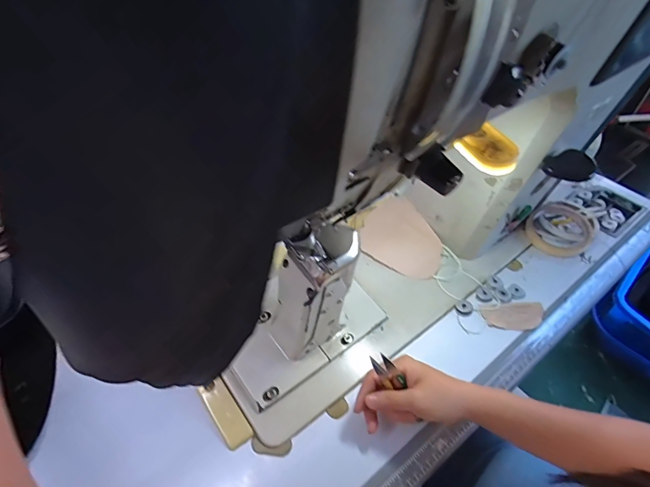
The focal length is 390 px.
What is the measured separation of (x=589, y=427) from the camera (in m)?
0.371

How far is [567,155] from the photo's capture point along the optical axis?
424 mm

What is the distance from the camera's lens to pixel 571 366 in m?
1.253

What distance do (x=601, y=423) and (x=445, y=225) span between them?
0.297 m

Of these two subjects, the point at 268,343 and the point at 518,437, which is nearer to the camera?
the point at 518,437

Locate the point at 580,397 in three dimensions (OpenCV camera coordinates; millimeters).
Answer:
(792, 477, 1208)

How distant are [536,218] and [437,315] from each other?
0.260 metres

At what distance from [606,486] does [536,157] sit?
11.91 inches

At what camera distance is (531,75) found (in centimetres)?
24.8

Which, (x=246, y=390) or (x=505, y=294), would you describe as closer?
(x=246, y=390)

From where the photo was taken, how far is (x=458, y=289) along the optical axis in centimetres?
55.1

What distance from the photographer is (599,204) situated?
2.188ft

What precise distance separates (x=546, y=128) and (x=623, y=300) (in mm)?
956

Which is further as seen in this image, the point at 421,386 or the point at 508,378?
the point at 508,378

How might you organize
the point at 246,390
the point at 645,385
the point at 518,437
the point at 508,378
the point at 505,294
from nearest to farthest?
1. the point at 518,437
2. the point at 246,390
3. the point at 508,378
4. the point at 505,294
5. the point at 645,385

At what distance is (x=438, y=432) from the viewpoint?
42.6 centimetres

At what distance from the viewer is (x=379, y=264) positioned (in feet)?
1.847

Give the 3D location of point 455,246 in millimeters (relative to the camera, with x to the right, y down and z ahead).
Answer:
(197, 5, 587)

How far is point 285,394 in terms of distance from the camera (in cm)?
44.2

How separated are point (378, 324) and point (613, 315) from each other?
3.183ft

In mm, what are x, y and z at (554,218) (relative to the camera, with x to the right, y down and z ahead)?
(377, -42, 641)

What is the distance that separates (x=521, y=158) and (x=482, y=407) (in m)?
0.266

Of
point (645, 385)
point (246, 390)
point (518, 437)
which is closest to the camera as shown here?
point (518, 437)
